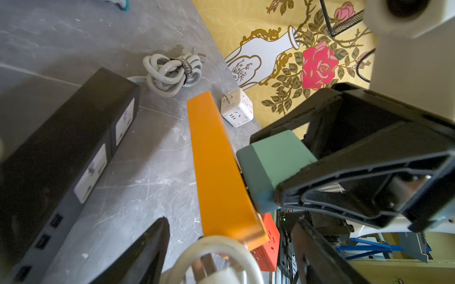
[request] need to line the fingers up with the white adapter, which way, left or right?
[reply] Pretty sure it's right.
[request] Distance from the jaw tips to the white adapter along the approach axis (metres)?
[reply] About 0.271 m along the axis.
